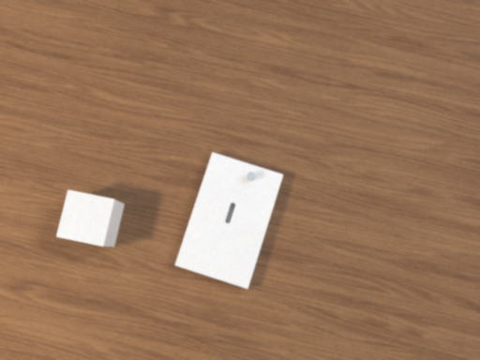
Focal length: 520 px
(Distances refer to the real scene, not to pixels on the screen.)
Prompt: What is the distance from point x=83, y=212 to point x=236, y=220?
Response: approximately 14.6 cm

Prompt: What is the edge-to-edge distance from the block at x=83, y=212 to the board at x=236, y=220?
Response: approximately 6.6 cm

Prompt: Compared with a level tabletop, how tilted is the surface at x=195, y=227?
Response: approximately 0 deg

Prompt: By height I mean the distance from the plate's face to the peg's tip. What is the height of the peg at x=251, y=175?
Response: approximately 1.0 cm

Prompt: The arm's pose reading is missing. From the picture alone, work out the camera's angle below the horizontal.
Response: approximately 82 deg

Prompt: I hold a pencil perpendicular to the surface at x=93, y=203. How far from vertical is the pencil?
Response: approximately 0 deg

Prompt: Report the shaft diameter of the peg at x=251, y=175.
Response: approximately 0.9 cm

